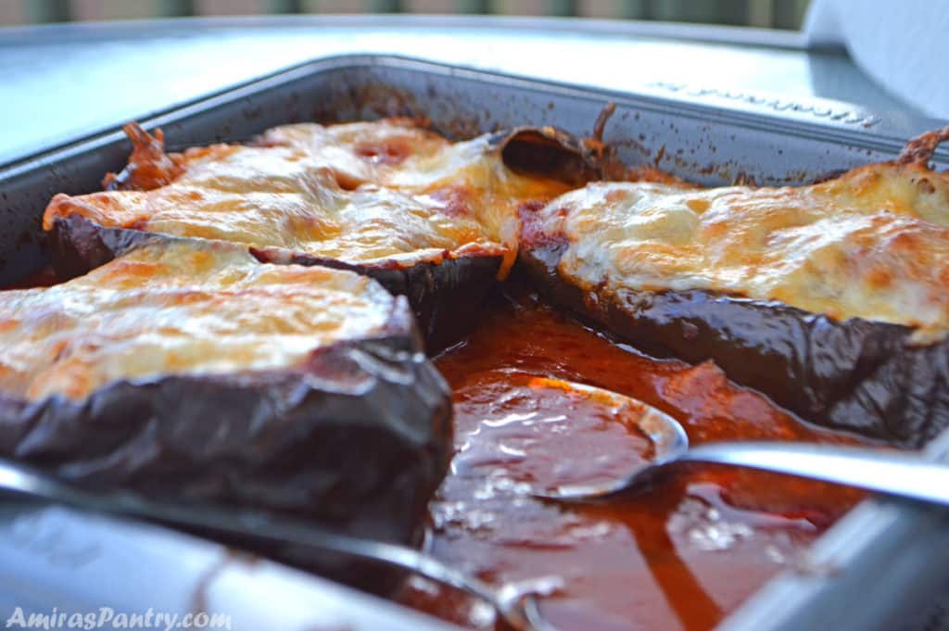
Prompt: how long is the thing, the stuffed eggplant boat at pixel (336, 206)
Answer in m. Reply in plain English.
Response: The estimated length of the stuffed eggplant boat at pixel (336, 206) is 0.135 m.

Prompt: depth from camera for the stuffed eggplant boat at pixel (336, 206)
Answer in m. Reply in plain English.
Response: The distance between the lens and the stuffed eggplant boat at pixel (336, 206) is 0.348 m.

